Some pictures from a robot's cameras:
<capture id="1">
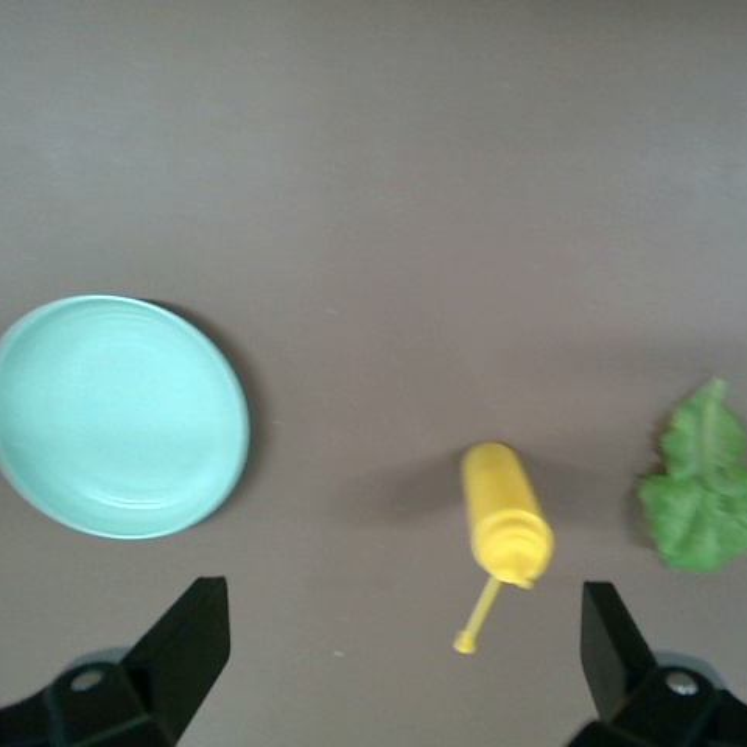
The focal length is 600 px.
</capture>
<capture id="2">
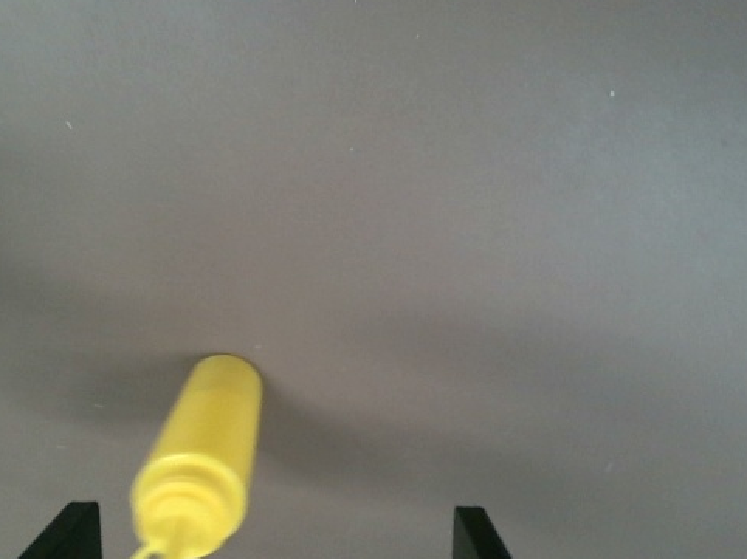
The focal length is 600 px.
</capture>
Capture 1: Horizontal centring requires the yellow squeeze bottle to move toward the left.
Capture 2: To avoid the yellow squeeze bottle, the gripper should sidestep right.
